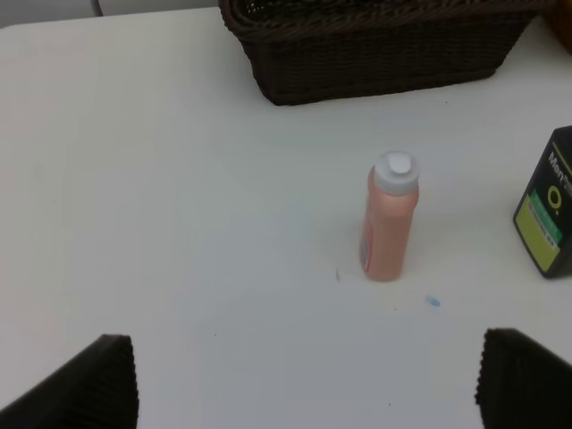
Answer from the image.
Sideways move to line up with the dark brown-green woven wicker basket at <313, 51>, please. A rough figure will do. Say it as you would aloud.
Right: two centimetres.

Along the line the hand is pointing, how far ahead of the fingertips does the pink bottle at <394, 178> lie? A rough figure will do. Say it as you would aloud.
Twenty-two centimetres.

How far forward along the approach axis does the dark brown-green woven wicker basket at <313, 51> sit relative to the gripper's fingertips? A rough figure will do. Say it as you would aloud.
Forty-two centimetres.

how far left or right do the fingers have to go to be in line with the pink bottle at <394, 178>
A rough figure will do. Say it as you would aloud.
Right: six centimetres.

